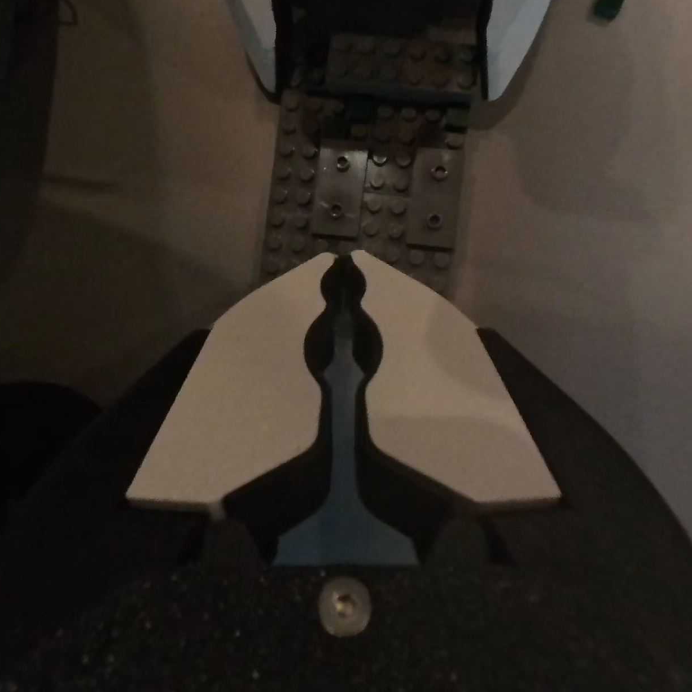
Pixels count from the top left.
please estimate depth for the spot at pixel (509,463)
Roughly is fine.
Roughly 7 cm
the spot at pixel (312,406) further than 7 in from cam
No
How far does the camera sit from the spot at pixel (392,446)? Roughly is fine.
Roughly 7 cm
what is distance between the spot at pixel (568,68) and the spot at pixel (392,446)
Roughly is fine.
Roughly 16 cm
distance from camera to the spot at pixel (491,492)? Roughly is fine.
Roughly 7 cm
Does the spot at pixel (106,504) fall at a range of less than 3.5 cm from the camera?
No
